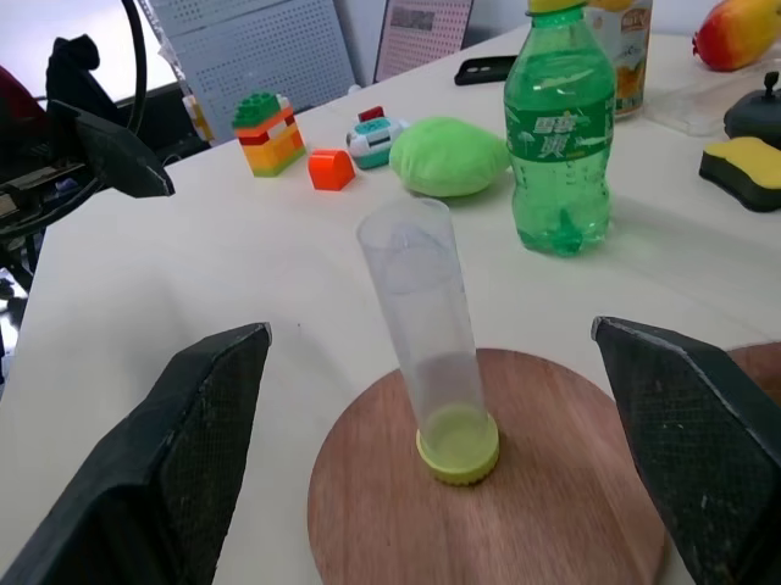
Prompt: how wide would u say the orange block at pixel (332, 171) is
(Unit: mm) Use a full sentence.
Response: For the orange block at pixel (332, 171), the width is 48mm.

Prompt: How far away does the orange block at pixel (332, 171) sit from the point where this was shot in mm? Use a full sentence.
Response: The orange block at pixel (332, 171) is at a depth of 499mm.

